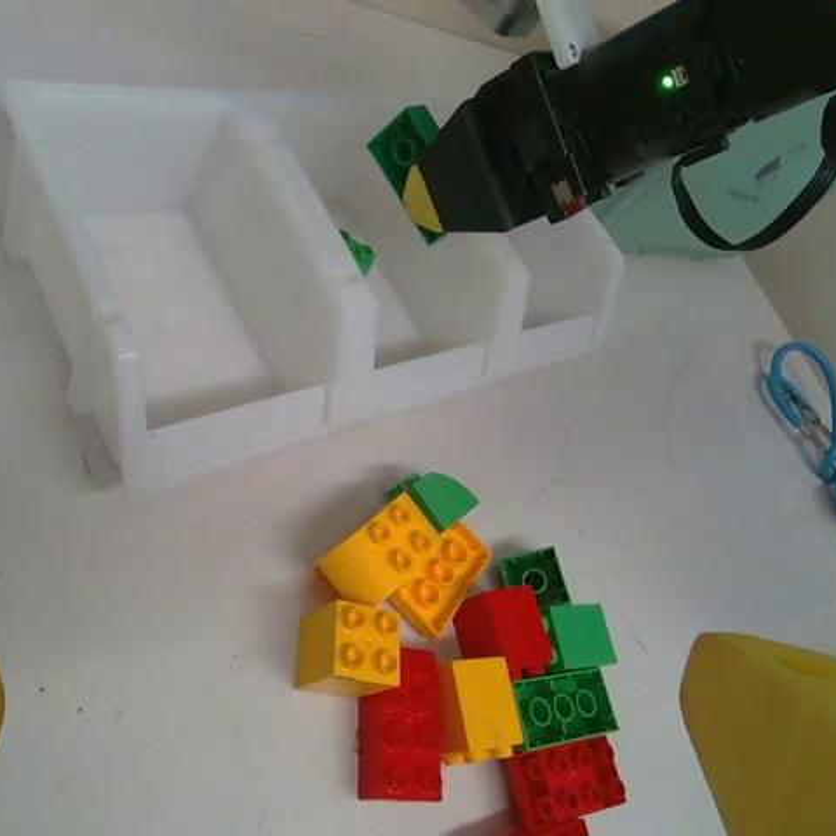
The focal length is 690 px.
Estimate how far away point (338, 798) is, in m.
0.291
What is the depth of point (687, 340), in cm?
60.7
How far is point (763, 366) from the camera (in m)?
0.653
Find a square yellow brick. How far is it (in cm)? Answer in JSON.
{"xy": [387, 552], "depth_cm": 31.3}
